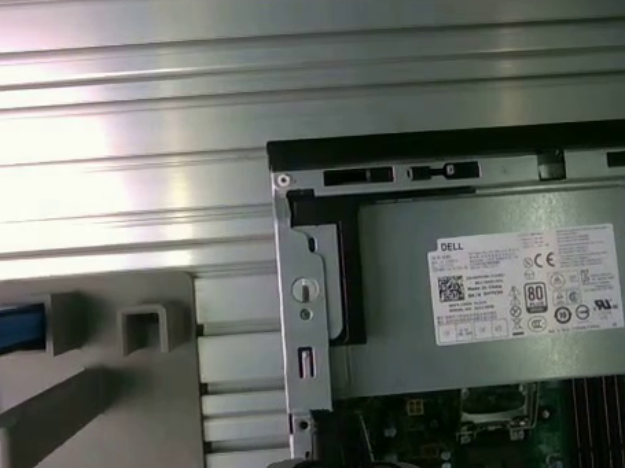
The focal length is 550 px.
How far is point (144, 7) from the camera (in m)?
0.38
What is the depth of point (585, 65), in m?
0.39
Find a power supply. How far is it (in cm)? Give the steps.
Location: (508, 290)
Endpoints: (482, 193), (498, 383)
Span in pixels = √((498 - 482)² + (383 - 193)²) = 191 px
Physical span ≈ 7.7 cm
Depth = focal length × physical span / span in pixels = 550 × 7.7 / 191 = 22.2 cm
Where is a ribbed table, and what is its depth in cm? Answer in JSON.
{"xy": [276, 29], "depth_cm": 38.3}
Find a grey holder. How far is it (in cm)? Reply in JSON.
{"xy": [70, 428], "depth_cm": 30.6}
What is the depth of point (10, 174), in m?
0.37
